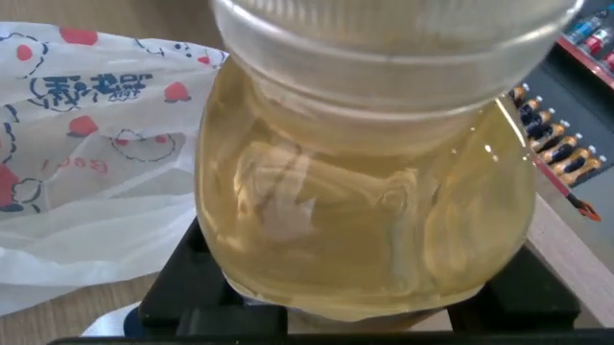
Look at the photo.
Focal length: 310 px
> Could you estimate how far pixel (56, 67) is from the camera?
Depth: 249 millimetres.
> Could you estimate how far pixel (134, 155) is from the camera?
Depth: 347 millimetres.
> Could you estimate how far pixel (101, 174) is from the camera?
Depth: 310 millimetres.
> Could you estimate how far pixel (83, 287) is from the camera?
Depth: 247 millimetres.
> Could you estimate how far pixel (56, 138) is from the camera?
Depth: 301 millimetres.
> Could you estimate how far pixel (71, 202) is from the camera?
Depth: 277 millimetres.
